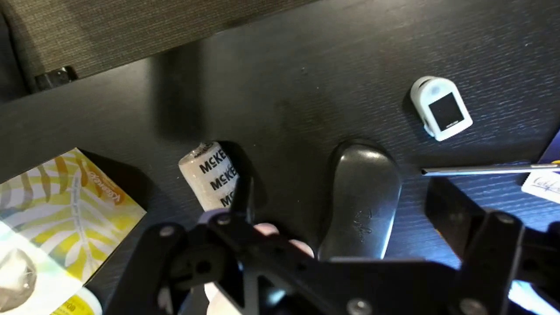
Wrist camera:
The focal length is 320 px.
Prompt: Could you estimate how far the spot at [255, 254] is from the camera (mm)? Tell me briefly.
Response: It's roughly 90 mm from the lens.

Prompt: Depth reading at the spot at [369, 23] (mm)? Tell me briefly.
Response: About 321 mm.

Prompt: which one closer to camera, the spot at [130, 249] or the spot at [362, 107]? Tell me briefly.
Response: The spot at [362, 107] is the nearer one.

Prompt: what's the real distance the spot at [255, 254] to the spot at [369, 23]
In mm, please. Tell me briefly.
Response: Close to 297 mm.

